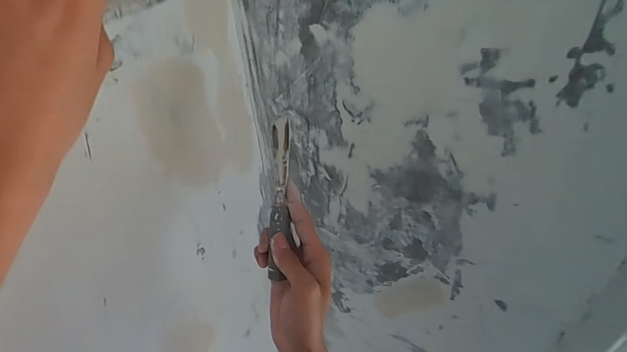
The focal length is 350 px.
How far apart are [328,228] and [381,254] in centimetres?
9.4

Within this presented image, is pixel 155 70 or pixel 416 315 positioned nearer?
pixel 155 70

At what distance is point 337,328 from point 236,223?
392 millimetres

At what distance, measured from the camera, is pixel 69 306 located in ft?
1.09

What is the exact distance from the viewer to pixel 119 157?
339 mm

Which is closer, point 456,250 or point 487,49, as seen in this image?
point 487,49

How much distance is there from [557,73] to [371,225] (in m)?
0.31

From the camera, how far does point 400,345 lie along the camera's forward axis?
0.70 meters

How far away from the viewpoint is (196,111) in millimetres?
410

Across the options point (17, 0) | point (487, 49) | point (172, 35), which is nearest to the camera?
point (17, 0)

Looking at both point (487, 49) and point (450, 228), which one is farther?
point (450, 228)

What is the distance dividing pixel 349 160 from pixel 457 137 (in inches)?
5.65

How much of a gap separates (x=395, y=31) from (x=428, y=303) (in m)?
0.44

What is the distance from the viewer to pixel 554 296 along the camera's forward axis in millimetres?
455

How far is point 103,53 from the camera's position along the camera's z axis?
0.18 metres

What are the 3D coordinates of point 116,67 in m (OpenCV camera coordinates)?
(-0.175, -0.096, 0.316)

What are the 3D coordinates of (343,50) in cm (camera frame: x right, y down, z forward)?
(3.3, -13.6, 38.5)

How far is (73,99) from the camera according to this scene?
6.64 inches

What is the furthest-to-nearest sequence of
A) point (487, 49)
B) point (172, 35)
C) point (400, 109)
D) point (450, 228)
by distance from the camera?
point (450, 228)
point (400, 109)
point (172, 35)
point (487, 49)

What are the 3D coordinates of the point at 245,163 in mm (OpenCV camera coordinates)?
(-100, -19, 516)

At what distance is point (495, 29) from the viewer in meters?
0.31

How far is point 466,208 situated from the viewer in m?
0.43

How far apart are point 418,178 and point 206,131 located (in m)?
0.27
